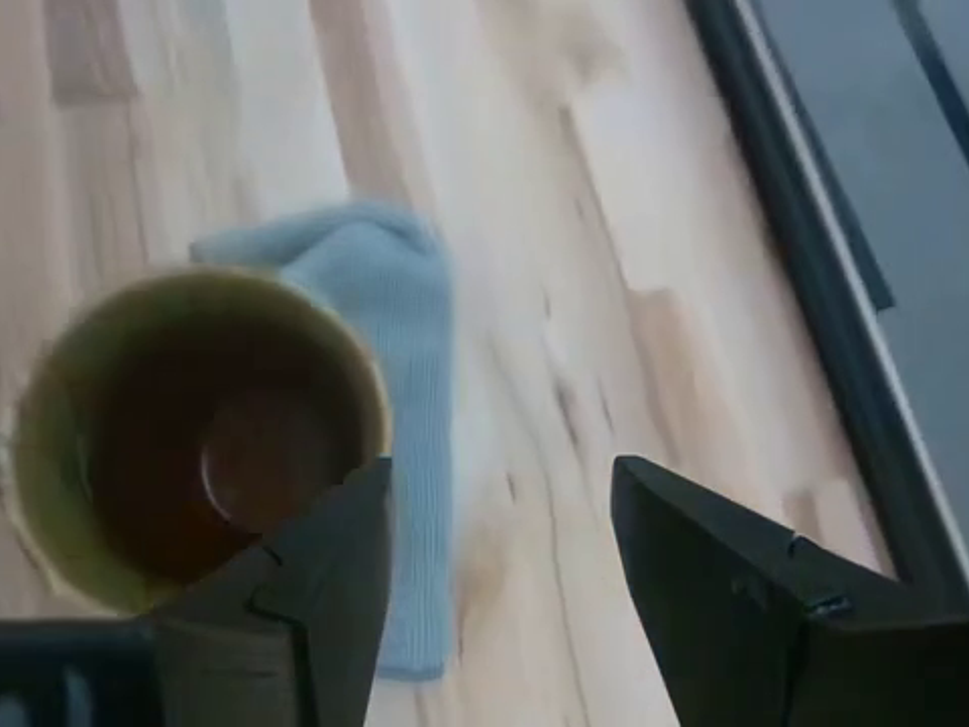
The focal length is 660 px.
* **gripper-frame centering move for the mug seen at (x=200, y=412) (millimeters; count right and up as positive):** (-109, -56)
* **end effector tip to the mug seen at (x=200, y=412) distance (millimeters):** 192
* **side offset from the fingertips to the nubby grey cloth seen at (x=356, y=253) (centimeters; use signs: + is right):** -4.7
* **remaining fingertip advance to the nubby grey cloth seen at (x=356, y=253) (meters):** 0.185
